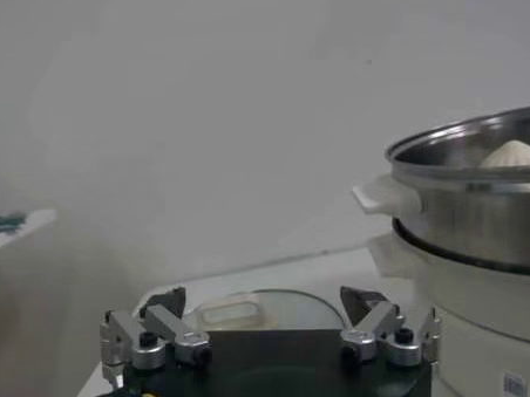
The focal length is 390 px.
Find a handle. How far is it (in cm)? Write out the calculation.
Pixel: (387, 198)
Opposite edges: (354, 196), (419, 196)
Apparent size = 419 − 354 = 65 px
Physical size ≈ 5.7 cm
Distance = focal length × physical size ÷ apparent size = 390 × 5.7 ÷ 65 = 34.2 cm
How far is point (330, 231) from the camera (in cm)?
72.4
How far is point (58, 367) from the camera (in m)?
0.840
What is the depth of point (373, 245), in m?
0.384
